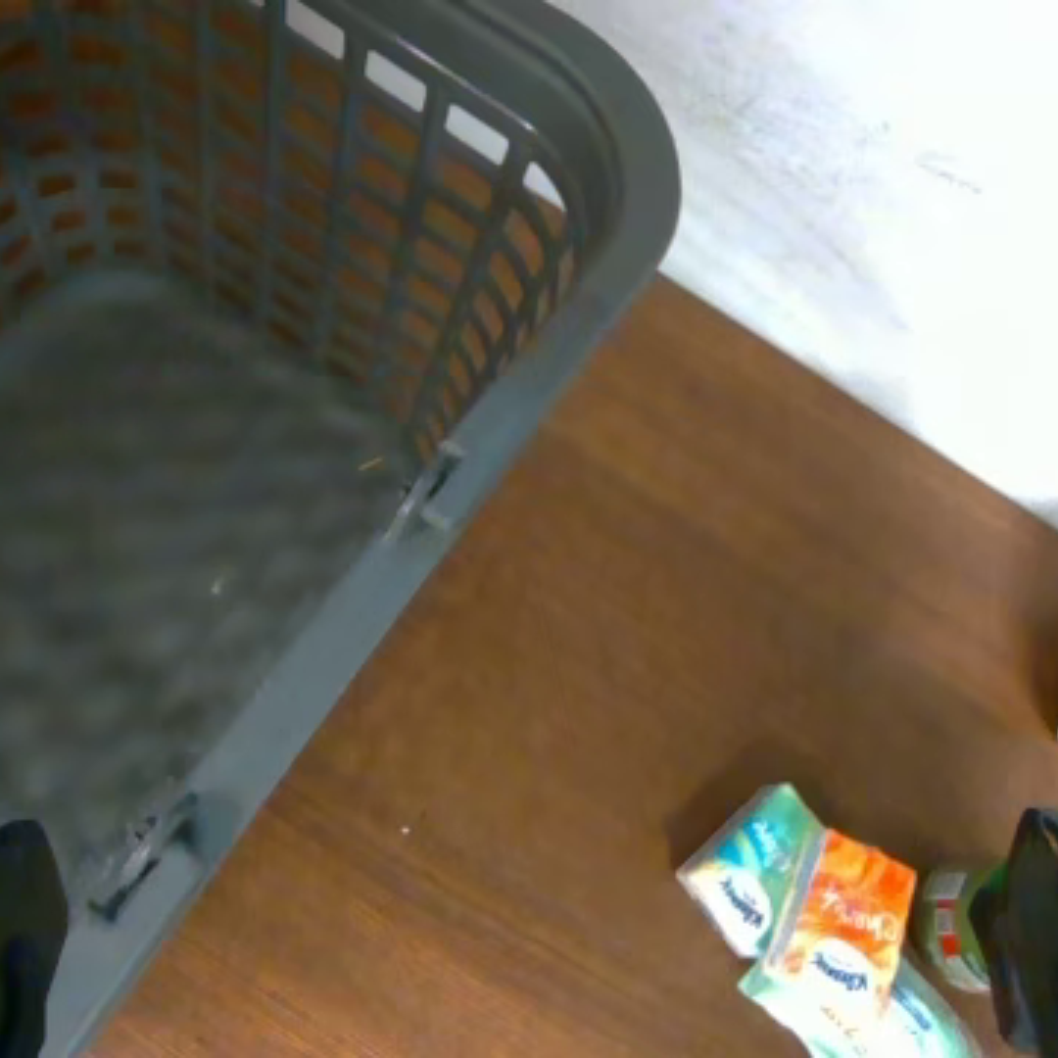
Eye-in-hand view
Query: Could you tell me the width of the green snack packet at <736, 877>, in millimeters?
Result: Approximately 43 mm
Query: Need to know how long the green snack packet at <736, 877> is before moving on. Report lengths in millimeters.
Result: Approximately 73 mm
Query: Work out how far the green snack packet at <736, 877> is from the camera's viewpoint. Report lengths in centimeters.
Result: Approximately 47.2 cm
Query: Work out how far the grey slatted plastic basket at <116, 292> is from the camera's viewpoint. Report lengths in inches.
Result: Approximately 19.8 in
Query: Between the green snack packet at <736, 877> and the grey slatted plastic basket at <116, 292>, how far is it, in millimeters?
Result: Approximately 439 mm
